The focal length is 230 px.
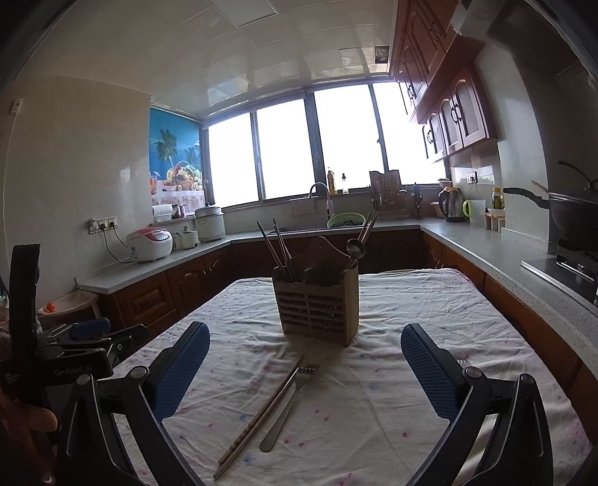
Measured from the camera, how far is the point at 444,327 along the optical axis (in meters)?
0.37

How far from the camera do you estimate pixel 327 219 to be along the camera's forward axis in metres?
2.07

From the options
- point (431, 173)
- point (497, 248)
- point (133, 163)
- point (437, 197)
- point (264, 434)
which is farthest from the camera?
point (431, 173)

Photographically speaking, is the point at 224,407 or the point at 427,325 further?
the point at 427,325

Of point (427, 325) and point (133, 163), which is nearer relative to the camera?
point (427, 325)

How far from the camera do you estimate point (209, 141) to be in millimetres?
2426

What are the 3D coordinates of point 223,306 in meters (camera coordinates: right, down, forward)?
(-0.230, 0.142, 0.622)

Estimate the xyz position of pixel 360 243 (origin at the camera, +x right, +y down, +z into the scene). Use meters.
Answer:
(0.093, -0.022, 0.371)

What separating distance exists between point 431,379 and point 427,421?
0.681 ft

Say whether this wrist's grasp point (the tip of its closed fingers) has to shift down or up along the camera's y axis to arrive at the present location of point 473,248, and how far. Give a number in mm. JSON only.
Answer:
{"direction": "up", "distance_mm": 65}

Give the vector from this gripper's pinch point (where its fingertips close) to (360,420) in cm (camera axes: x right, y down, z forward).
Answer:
(6.7, 16.0, 9.1)

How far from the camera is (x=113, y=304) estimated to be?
78.5cm

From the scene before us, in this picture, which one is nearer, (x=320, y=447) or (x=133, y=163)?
(x=320, y=447)

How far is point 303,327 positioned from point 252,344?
0.11 m

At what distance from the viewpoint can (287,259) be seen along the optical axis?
0.47 metres

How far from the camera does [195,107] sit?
1.97 metres

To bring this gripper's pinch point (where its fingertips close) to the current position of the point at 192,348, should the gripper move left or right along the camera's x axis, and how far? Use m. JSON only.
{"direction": "left", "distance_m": 0.050}

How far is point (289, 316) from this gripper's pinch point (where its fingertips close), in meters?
0.32

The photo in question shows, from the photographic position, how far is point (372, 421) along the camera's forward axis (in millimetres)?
214

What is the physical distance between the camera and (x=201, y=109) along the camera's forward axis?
206.5 centimetres

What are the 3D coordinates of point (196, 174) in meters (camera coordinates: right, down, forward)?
(-1.235, -0.947, 2.315)

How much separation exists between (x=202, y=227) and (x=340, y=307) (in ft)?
5.81

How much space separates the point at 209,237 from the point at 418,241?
1.64 metres

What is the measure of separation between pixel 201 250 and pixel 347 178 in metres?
1.49

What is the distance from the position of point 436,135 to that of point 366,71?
1050 millimetres

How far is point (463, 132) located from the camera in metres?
0.91

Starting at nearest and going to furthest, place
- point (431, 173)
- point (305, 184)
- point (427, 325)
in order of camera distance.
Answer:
1. point (427, 325)
2. point (431, 173)
3. point (305, 184)
